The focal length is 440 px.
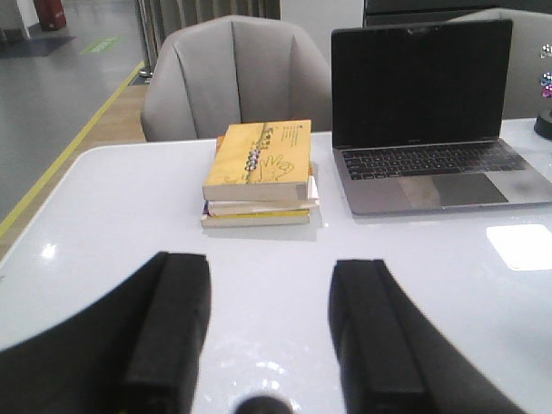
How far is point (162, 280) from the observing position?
103mm

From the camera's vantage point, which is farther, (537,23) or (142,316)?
(537,23)

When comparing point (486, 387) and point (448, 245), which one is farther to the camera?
point (448, 245)

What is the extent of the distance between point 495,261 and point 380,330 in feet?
1.718

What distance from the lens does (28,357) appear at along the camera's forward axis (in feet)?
0.230

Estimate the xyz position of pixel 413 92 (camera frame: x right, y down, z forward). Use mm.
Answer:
(237, -198, 761)

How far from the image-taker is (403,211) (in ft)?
2.065

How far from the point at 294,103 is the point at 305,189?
555 mm

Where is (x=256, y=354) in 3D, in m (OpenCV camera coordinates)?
(-0.019, 0.146, 0.453)

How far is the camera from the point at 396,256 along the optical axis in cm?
56.3

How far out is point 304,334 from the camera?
0.471 metres

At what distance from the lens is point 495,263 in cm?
54.3

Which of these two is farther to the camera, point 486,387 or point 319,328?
point 319,328

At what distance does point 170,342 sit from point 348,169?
0.668m

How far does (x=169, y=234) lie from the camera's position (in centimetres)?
62.6

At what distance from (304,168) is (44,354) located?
56.1cm

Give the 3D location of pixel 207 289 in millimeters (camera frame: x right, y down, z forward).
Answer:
(-17, 20, 108)

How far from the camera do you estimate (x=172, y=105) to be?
3.406 ft

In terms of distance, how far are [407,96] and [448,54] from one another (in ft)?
0.303

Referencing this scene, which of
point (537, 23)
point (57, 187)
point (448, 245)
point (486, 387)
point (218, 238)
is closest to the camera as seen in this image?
point (486, 387)

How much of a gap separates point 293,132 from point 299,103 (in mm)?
385

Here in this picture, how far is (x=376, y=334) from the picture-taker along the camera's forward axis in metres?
0.085

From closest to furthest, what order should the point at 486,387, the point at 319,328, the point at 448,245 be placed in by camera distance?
the point at 486,387
the point at 319,328
the point at 448,245
